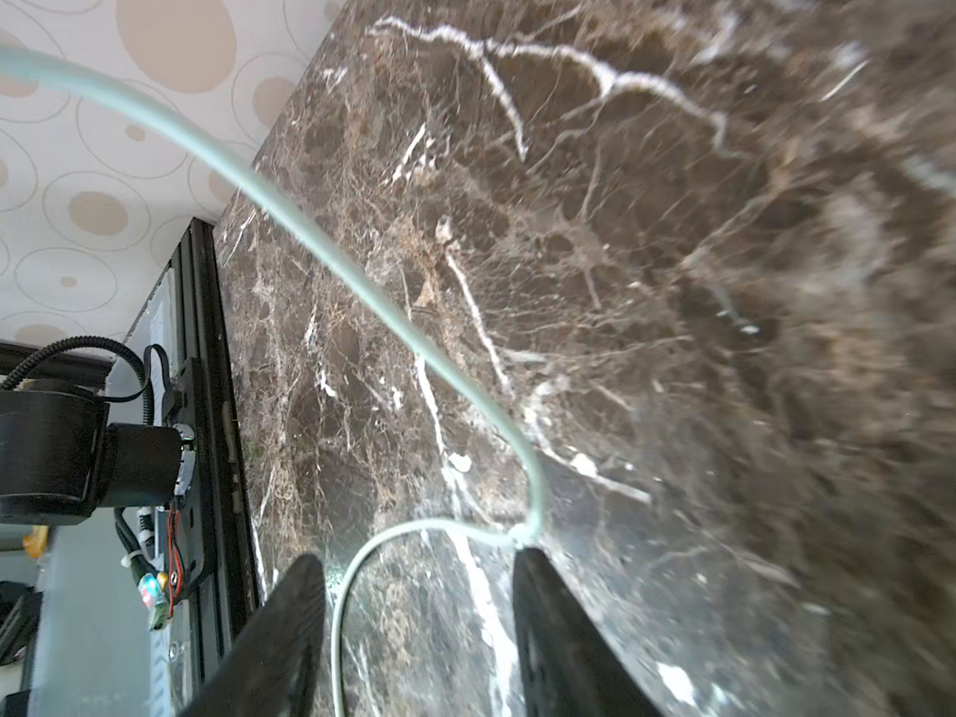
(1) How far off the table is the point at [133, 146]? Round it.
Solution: 9cm.
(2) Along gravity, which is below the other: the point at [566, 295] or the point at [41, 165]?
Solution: The point at [566, 295].
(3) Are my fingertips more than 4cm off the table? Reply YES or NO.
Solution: YES.
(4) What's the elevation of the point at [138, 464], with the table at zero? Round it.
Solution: 5cm.
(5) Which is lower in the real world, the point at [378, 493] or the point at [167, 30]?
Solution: The point at [378, 493].
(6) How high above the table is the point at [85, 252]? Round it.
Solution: 9cm.
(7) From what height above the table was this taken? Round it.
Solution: 17cm.
